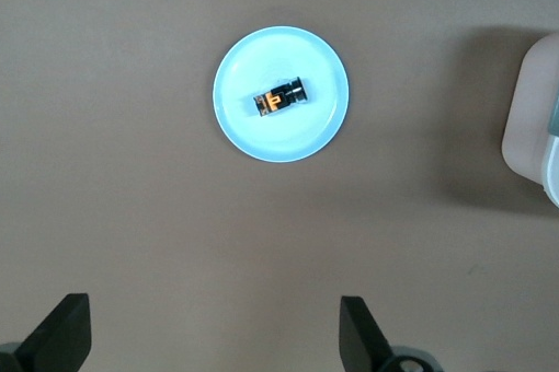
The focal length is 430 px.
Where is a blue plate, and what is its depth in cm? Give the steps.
Location: (277, 55)
Edges: (213, 94), (348, 94)
Size in the image = 348 - 213 = 135 px
Physical size: about 18.5 cm
Distance from the camera = focal length * physical size / size in the image = 430 * 18.5 / 135 = 58.9 cm
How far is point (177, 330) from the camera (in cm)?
67.6
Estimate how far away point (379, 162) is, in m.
0.616
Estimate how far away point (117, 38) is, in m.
0.596
